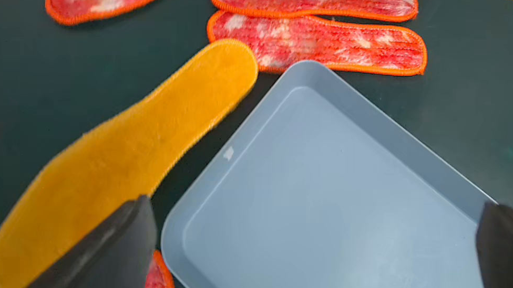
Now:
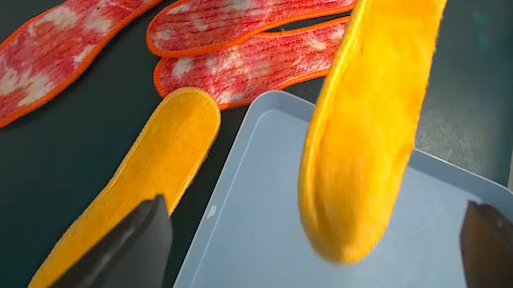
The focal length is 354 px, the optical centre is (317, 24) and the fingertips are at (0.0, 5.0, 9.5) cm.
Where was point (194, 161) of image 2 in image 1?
[223, 107]
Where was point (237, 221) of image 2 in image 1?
[252, 174]
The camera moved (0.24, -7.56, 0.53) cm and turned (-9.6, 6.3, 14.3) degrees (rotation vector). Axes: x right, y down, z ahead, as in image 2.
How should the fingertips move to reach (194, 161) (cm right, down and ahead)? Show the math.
Same point in image 1: (223, 107)
Lens distortion: small
Without the rotation = (223, 107) rotated by (9.6, -6.3, -14.3) degrees = (200, 74)
Disparity in y = 74 − 161 = -87 px
Pixels from centre = 74 − 24 = 50 px
Depth = (focal length × move down − pixels from centre × move ahead) / disparity = (354 × (-7.56) − 50 × 0.53) / (-87) = (-2676.24 − 26.5) / (-87) = -2702.74 / (-87) = 31.1 cm
Right of the camera ≈ -10.8 cm
Down from the camera ≈ 11.3 cm
Offset = (right, down, depth) − fingertips = (-10.8, 11.3, 31.1) − (0.0, 5.0, 9.5) = (-10.8, 6.3, 21.6) cm
If I closed now, would that point be between the fingertips? no
